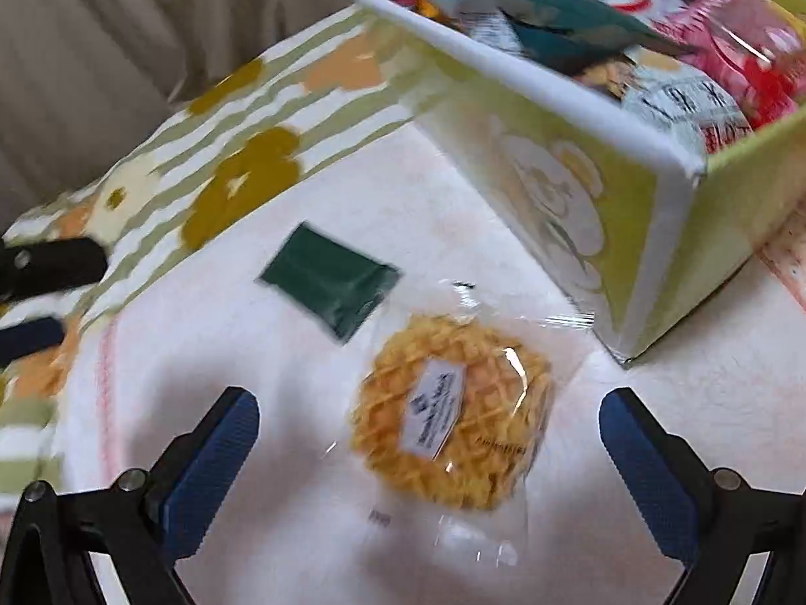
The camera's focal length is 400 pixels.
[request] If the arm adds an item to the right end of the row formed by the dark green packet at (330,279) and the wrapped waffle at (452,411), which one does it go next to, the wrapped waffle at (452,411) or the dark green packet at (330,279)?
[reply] the wrapped waffle
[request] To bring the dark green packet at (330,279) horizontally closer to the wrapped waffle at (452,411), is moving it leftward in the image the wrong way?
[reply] yes
